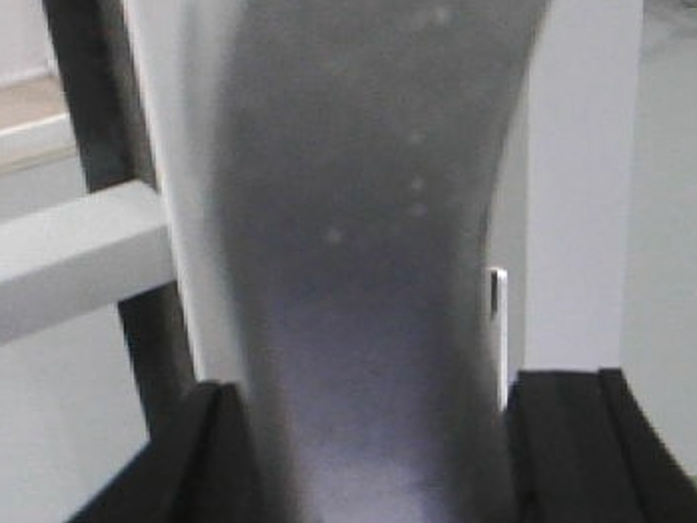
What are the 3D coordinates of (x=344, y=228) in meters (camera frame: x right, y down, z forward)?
(0.000, -0.003, 0.077)

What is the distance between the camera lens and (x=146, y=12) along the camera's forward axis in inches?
10.52

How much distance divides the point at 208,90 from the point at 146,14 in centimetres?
20.7

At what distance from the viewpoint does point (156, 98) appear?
0.277m

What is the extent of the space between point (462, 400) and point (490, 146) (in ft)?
0.079

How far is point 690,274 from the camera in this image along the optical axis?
176.5cm

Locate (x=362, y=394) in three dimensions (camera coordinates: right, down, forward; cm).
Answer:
(0.1, 1.1, 8.5)

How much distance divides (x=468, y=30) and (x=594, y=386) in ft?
0.147

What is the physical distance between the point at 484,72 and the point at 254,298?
26 millimetres

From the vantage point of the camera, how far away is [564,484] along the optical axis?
0.088 m

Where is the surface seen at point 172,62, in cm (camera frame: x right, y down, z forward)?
(-4.9, -5.5, 27.4)

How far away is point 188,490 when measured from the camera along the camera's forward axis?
0.090m

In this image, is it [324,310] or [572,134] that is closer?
[324,310]

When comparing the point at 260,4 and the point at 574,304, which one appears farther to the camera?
the point at 574,304

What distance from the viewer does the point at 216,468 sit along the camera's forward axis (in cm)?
9.6

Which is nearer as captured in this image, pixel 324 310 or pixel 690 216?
pixel 324 310

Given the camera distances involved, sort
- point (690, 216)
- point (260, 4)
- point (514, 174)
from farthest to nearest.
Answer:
point (690, 216) → point (514, 174) → point (260, 4)

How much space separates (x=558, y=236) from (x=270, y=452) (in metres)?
0.221

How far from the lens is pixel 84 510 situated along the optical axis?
8.6 centimetres

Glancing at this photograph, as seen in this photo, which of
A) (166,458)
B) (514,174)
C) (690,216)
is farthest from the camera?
(690,216)

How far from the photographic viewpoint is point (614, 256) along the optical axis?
318mm

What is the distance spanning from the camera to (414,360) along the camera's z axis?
0.277ft
